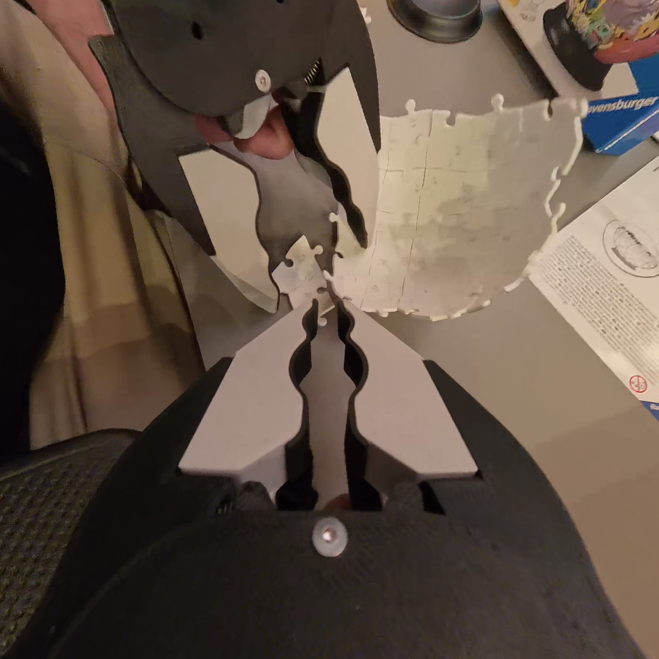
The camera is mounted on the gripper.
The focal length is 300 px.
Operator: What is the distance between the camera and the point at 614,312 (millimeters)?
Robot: 213 mm
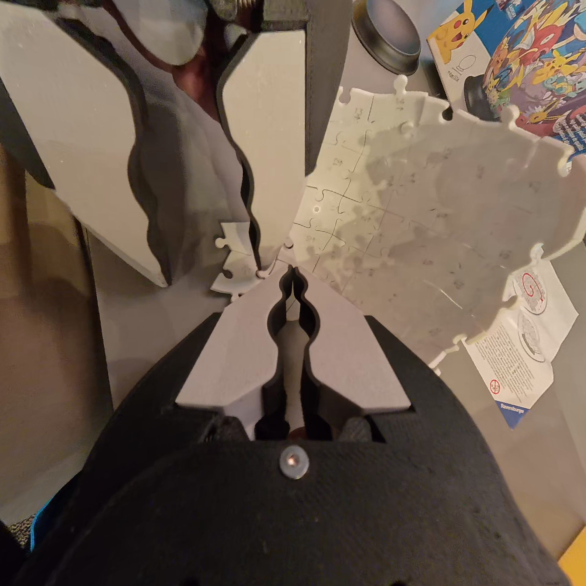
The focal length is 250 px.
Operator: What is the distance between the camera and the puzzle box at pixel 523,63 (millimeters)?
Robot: 217 mm
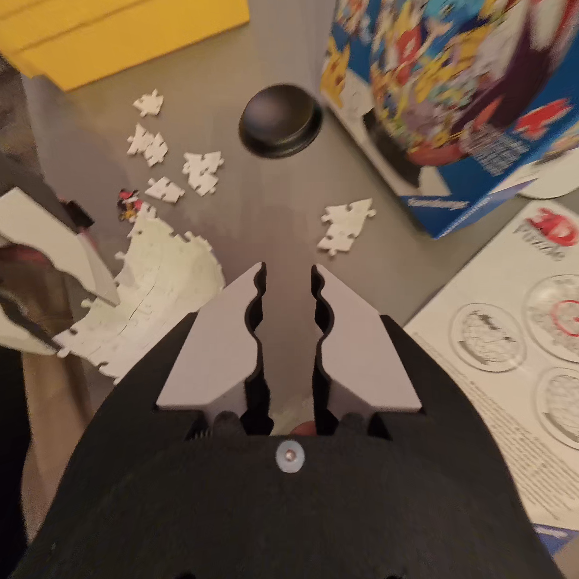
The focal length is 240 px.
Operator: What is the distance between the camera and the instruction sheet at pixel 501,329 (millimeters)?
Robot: 181 mm
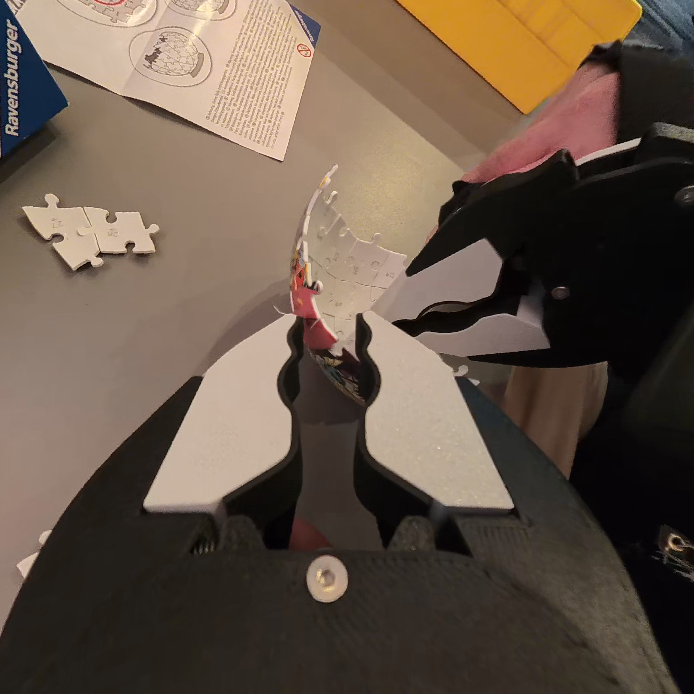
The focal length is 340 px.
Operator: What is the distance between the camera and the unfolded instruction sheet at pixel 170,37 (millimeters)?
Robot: 220 mm
